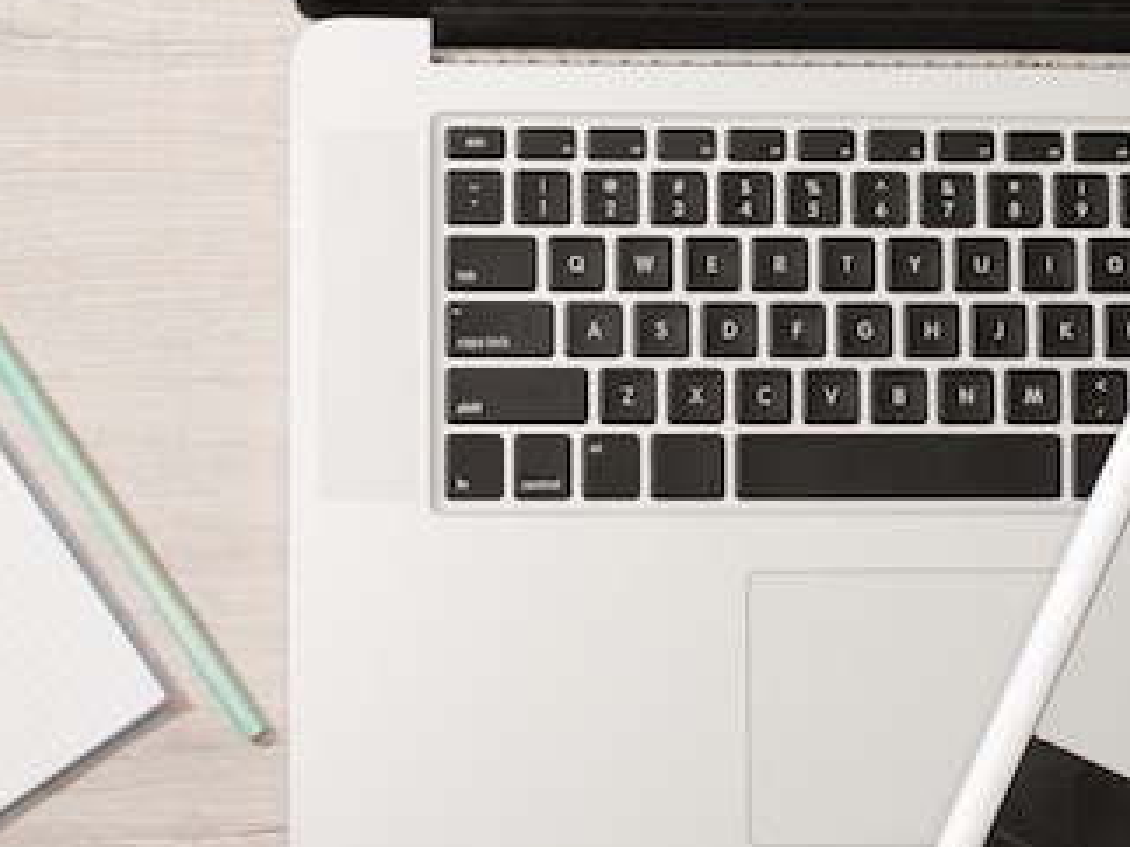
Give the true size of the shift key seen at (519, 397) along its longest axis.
3.9 centimetres.
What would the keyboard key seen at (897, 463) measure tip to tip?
9.2 centimetres.
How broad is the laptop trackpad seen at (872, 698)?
10.2 centimetres.
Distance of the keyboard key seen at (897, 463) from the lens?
95.1 centimetres.
